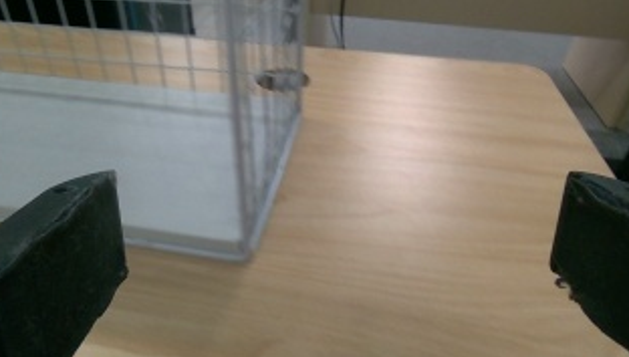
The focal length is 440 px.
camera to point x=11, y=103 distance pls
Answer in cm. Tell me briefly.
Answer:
The distance from the camera to point x=11, y=103 is 34 centimetres.
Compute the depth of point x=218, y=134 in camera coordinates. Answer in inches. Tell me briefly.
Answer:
Looking through the camera, point x=218, y=134 is about 12 inches away.
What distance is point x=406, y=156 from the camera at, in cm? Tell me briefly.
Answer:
In this image, the depth of point x=406, y=156 is roughly 31 centimetres.
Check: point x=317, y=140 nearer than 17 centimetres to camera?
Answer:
No
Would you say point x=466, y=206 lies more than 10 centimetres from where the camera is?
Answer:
Yes
